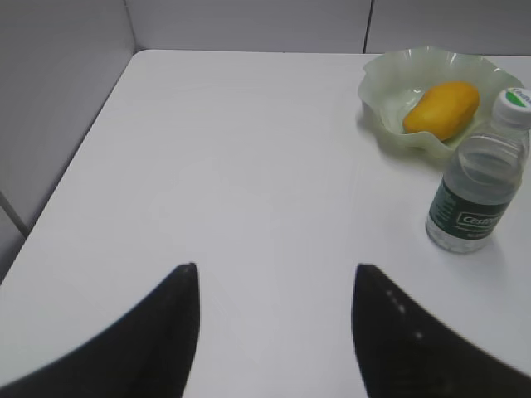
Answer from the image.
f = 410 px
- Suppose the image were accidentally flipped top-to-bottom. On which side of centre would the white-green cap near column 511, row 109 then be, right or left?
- Right.
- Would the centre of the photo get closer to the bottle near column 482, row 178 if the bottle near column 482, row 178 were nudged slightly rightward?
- No.
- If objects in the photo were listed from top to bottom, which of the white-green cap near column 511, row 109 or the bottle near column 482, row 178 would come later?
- The bottle.
